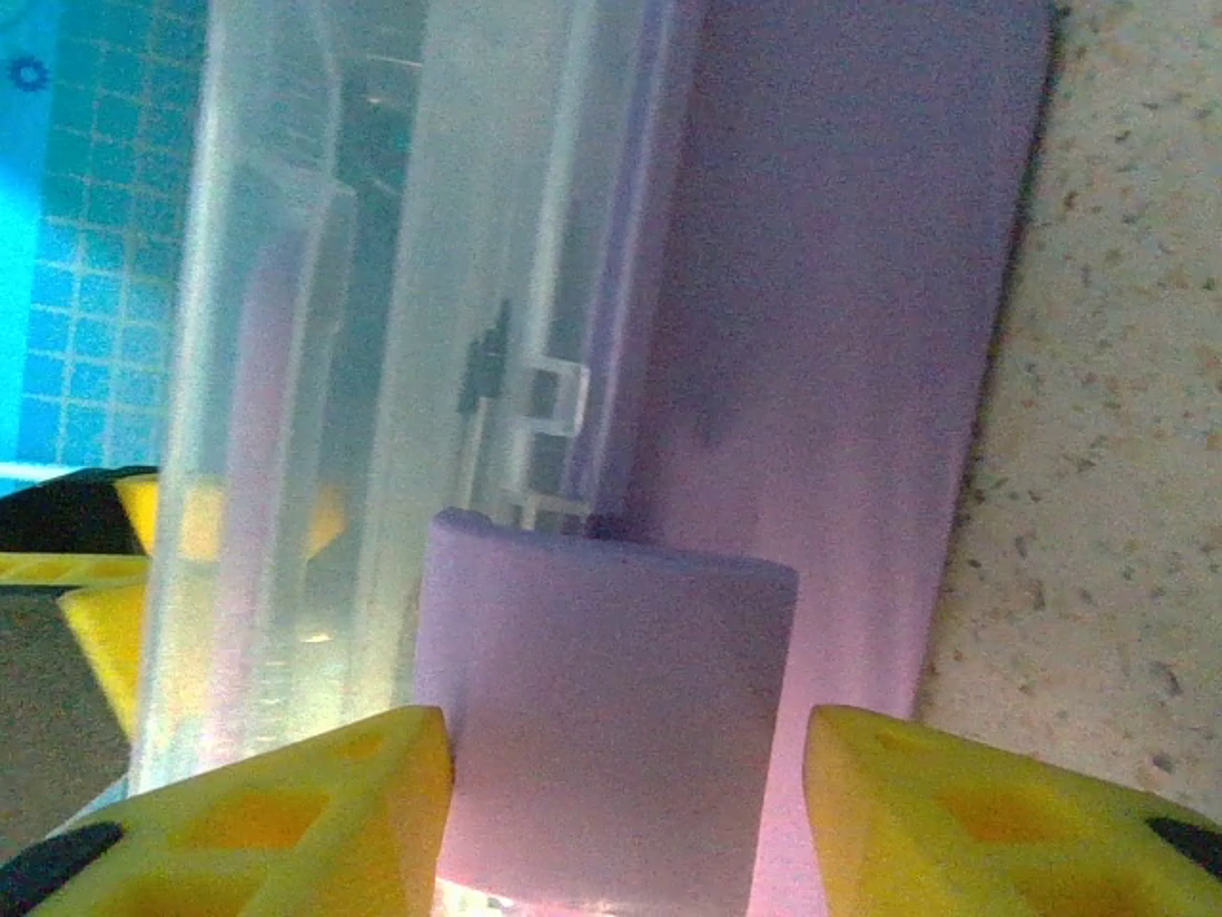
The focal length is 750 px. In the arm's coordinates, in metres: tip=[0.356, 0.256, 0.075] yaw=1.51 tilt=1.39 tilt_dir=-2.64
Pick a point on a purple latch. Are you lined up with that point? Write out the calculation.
Purple latch: at (602, 650)
Spot straight below the gripper: (624, 743)
Gap right in the picture ≈ 0.006 m (measured parallel to the ground, though from here the point appears left of the landing spot)
Gap up in the picture ≈ 0.009 m
Picture right, in the arm's axes = (cos(yaw), sin(yaw)) = (cos(1.51), sin(1.51)) = (0.061, 0.998)
Picture up, in the arm's axes = (-sin(yaw), cos(yaw)) = (-0.998, 0.061)
Move = gap right · picture right + gap up · picture up = 0.006 · (0.061, 0.998) + 0.009 · (-0.998, 0.061) = (-0.009, 0.007) m
Target = tip + move = (0.356, 0.256) + (-0.009, 0.007) = (0.347, 0.263) m
Distance to move = √((-0.009)² + 0.007²) = 0.011 m
Lined up (within 0.02 m)? 0.011 < 0.02, so yes
